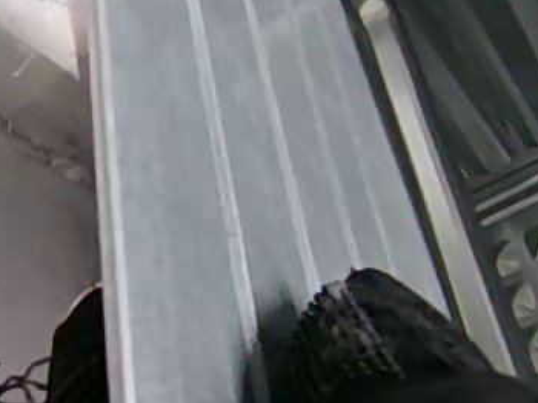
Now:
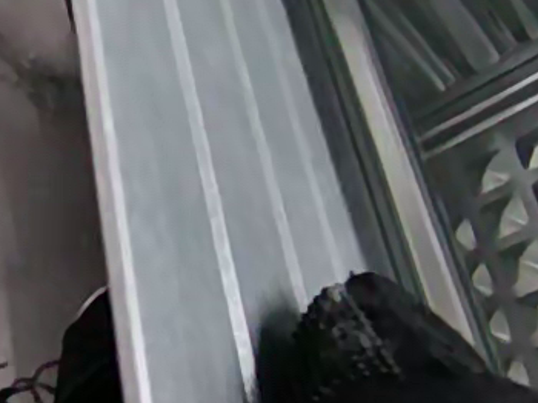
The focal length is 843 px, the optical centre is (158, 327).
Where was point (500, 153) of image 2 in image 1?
[510, 243]
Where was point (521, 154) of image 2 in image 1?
[530, 245]
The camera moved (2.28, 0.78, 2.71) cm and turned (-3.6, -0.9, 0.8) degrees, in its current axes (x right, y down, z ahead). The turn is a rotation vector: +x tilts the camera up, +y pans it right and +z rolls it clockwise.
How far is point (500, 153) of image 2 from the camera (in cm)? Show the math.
Match in image 1: (510, 243)
Lens distortion: small
With the camera's turn undone = (510, 243) rotated by (3.6, 0.9, -0.8) degrees = (527, 183)
Disparity in y = 183 - 153 = 30 px
Pixels from centre = 183 - 327 = -144 px
Depth = (focal length · move down - pixels from centre · move ahead) / disparity = (843 · 0.78 - (-144) · 2.71) / 30 = (657.54 - (-390.24)) / 30 = 1047.78 / 30 = 34.9 cm
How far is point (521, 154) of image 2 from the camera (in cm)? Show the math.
Match in image 1: (530, 245)
Lens distortion: small
With the camera's turn undone = (530, 245) rotated by (3.6, 0.9, -0.8) degrees = (548, 185)
Disparity in y = 185 - 154 = 31 px
Pixels from centre = 185 - 327 = -142 px
Depth = (focal length · move down - pixels from centre · move ahead) / disparity = (843 · 0.78 - (-142) · 2.71) / 31 = (657.54 - (-384.82)) / 31 = 1042.36 / 31 = 33.6 cm
